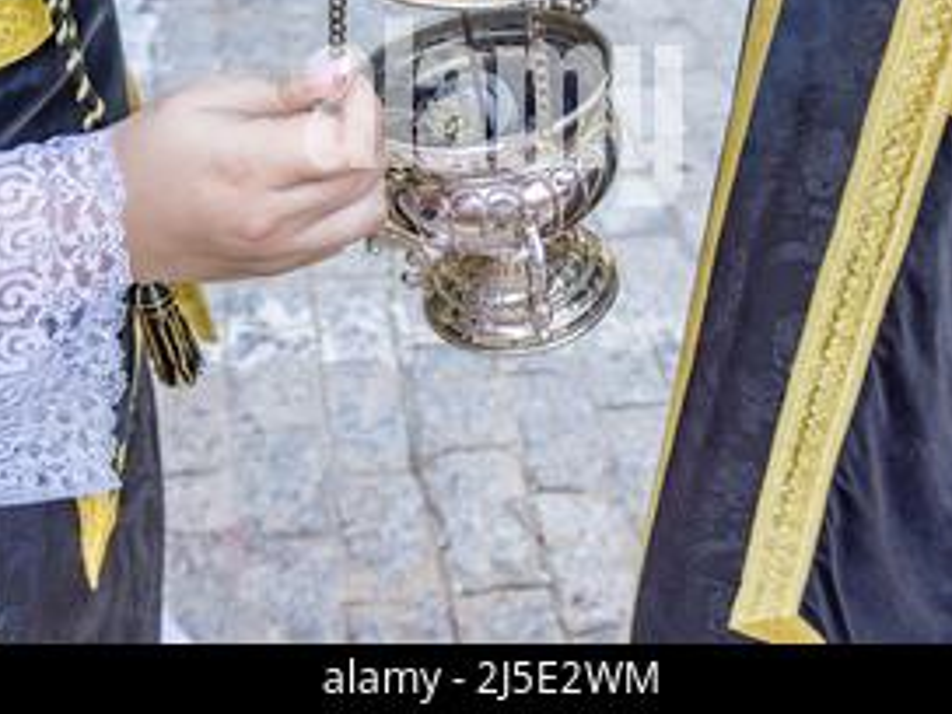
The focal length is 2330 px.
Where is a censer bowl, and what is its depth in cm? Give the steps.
Pixel: (502, 173)
Edges: (488, 12), (519, 351)
Apparent size = √((519 − 488)² + (351 − 12)²) = 340 px
Real size ≈ 13.0 cm
Distance = focal length × real size ÷ apparent size = 2330 × 13.0 ÷ 340 = 89.1 cm
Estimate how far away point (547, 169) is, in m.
0.860
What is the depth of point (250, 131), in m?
0.814
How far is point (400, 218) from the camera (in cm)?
88.5
